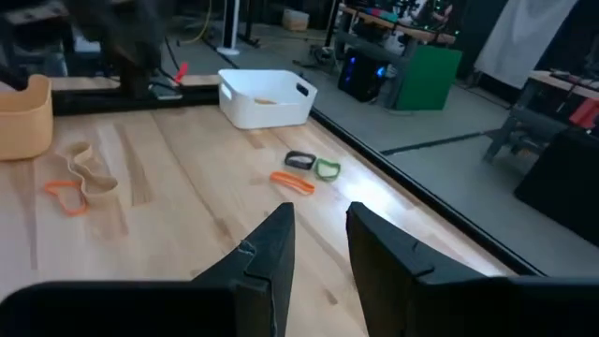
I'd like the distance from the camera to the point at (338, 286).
360mm.
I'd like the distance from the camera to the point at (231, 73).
666mm.
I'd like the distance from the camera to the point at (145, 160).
484mm.
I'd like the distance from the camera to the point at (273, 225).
84mm.
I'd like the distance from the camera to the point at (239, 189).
473mm.
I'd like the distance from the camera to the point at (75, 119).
542mm.
